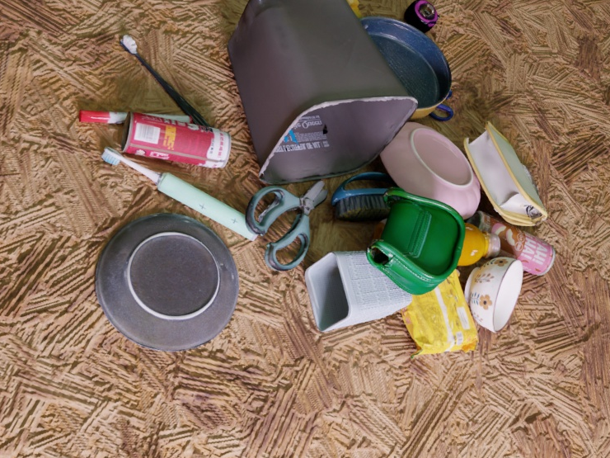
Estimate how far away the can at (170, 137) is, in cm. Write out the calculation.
Endpoints: (126, 132), (230, 150)
Actual span ≈ 13.9 cm
Apparent span = √((230 - 126)² + (150 - 132)²) = 106 px
Focal length ≈ 760 px
Depth = focal length · actual span / apparent span = 760 · 13.9 / 106 = 99.7 cm
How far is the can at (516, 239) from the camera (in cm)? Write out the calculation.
Endpoints: (479, 211), (548, 270)
Actual span ≈ 14.7 cm
Apparent span = √((548 - 479)² + (270 - 211)²) = 91 px
Depth = focal length · actual span / apparent span = 760 · 14.7 / 91 = 122.8 cm
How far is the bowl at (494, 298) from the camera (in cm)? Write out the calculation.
Endpoints: (495, 257), (495, 331)
Actual span ≈ 11.2 cm
Apparent span = 331 - 257 = 74 px
Depth = focal length · actual span / apparent span = 760 · 11.2 / 74 = 115.0 cm
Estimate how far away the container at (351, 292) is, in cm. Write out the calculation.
Endpoints: (314, 319), (411, 294)
Actual span ≈ 13.6 cm
Apparent span = √((411 - 314)² + (319 - 294)²) = 100 px
Depth = focal length · actual span / apparent span = 760 · 13.6 / 100 = 103.4 cm
